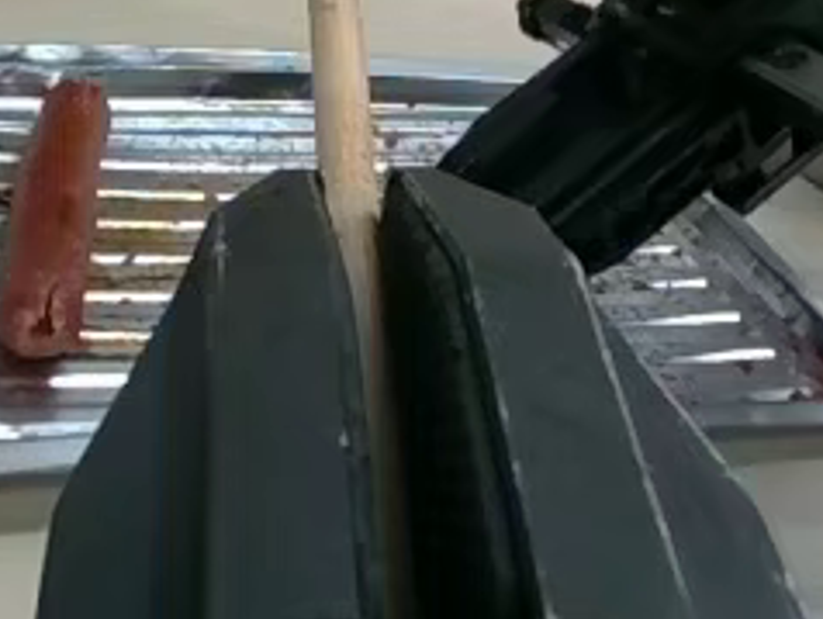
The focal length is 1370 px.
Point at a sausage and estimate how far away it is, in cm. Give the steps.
Pixel: (57, 188)
Endpoints: (13, 214), (95, 225)
Apparent size = √((95 − 13)² + (225 − 214)²) = 83 px
Real size ≈ 1.6 cm
Distance from the camera = focal length × real size / apparent size = 1370 × 1.6 / 83 = 26.4 cm
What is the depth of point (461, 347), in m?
0.072
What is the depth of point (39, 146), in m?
0.289
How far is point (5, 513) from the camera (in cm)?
21.7
